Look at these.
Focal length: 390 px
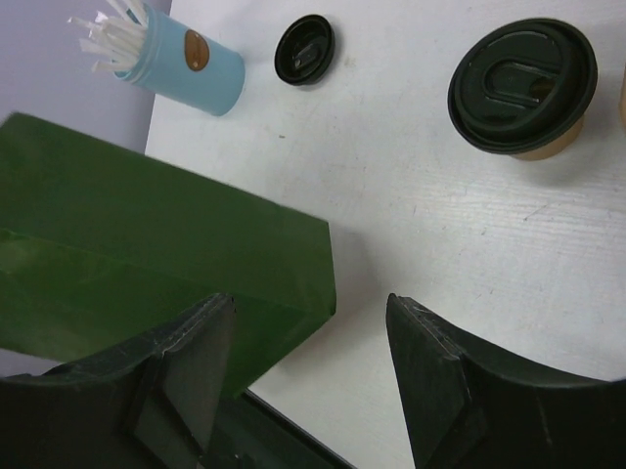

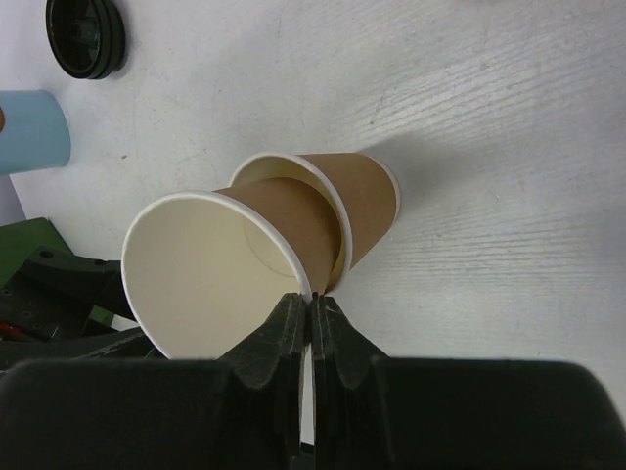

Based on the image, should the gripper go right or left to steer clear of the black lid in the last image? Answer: right
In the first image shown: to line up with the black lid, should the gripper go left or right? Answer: right
